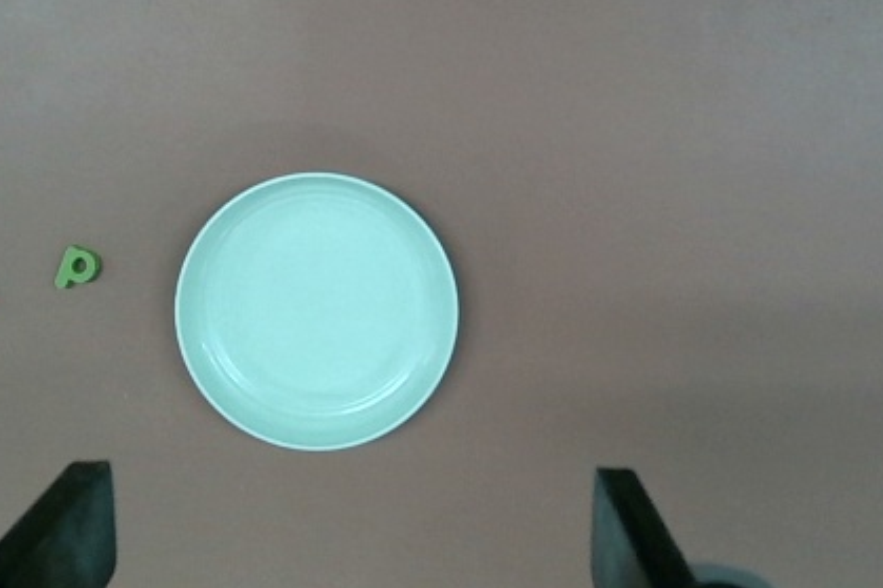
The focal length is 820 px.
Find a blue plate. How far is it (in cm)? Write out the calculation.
Position in the image: (317, 306)
Endpoints: (175, 311), (458, 311)
Span in the image = 458 - 175 = 283 px
Actual span ~ 19.9 cm
Depth = focal length * actual span / span in the image = 820 * 19.9 / 283 = 57.7 cm
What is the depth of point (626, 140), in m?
0.591
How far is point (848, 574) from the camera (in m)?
0.618
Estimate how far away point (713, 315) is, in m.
0.602
